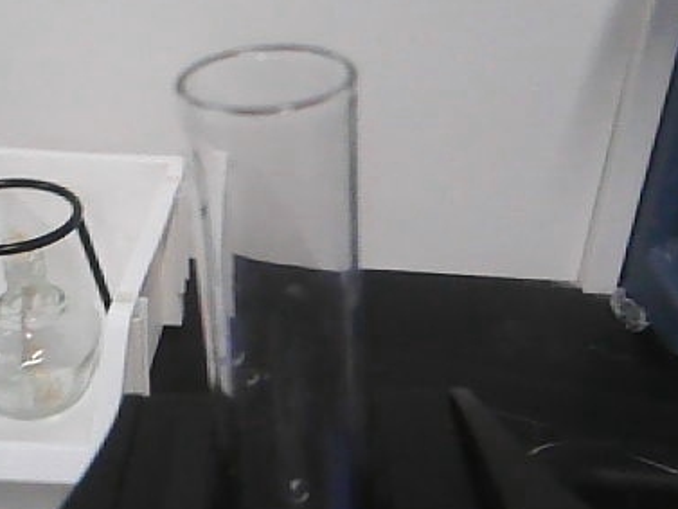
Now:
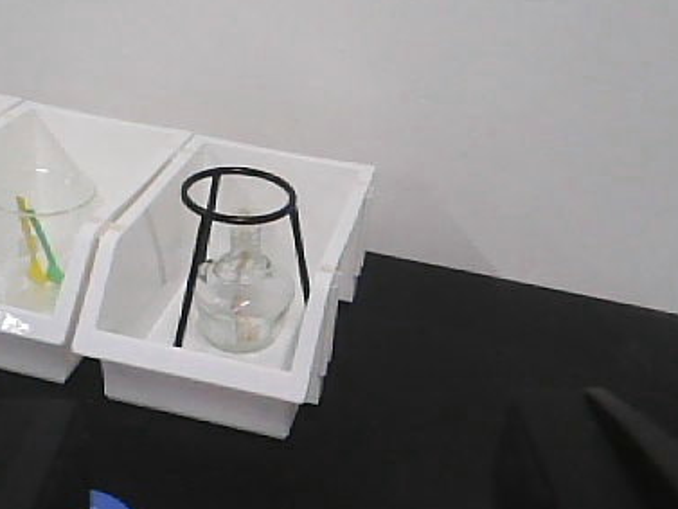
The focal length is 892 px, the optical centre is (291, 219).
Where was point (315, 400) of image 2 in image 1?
hidden
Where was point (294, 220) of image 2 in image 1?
[83, 237]
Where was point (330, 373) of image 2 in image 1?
hidden
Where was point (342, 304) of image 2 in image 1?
[169, 331]
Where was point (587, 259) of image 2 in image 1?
[445, 232]
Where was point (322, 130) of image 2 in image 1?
[120, 120]
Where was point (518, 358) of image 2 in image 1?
[384, 362]
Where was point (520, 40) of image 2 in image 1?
out of view
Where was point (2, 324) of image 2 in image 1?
out of view
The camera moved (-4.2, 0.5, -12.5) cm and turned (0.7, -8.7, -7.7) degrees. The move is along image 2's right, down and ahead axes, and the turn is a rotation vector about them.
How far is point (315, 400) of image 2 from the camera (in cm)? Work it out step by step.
Match in image 1: hidden, so can't triangulate
Depth by eye ≈ 61.2 cm
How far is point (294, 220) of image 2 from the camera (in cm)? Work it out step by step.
Match in image 1: (83, 237)
Lens distortion: small
With the camera's turn undone = (83, 237) rotated by (-0.7, 8.7, 7.7) degrees = (220, 229)
Disparity in x = 220 - 294 = -74 px
Pixels from centre = 220 - 291 = -71 px
Depth = (focal length · move right - pixels from centre · move ahead) / disparity = (892 · (-4.2) - (-71) · (-12.5)) / (-74) = (-3746.4 - 887.5) / (-74) = -4633.9 / (-74) = 62.6 cm
